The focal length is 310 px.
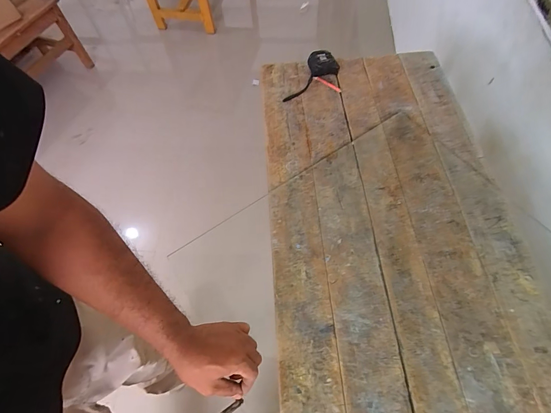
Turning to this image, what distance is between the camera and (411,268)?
54.8 cm

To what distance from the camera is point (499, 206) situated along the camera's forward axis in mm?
594

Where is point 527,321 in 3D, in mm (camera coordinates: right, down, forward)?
(408, 186, 496)

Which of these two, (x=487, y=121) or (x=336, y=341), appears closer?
(x=336, y=341)

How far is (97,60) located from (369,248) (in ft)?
7.582

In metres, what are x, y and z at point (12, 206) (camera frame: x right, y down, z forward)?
(-0.226, 0.000, 0.263)

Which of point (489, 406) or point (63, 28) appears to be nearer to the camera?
point (489, 406)

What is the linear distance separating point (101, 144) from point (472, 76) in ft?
5.683

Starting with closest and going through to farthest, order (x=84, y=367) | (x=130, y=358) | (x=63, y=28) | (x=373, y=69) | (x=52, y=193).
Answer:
1. (x=52, y=193)
2. (x=84, y=367)
3. (x=130, y=358)
4. (x=373, y=69)
5. (x=63, y=28)

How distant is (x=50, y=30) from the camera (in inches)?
66.12

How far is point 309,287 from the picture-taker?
54.2cm

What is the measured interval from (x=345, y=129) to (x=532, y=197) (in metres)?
0.454

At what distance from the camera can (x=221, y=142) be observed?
5.915ft

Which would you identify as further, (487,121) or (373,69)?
(487,121)

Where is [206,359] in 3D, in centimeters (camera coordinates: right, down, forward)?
(-9.3, 20.7, 41.1)

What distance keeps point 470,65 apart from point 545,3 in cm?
32.0

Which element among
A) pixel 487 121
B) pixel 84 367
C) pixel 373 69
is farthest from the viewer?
pixel 487 121

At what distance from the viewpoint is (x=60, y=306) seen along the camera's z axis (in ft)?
1.481

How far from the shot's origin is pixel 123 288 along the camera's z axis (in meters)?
0.363

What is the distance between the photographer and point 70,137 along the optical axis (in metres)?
1.604

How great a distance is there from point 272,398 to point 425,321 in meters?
0.775

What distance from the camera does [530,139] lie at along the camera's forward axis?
2.494 ft

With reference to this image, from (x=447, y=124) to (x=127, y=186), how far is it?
5.183 feet
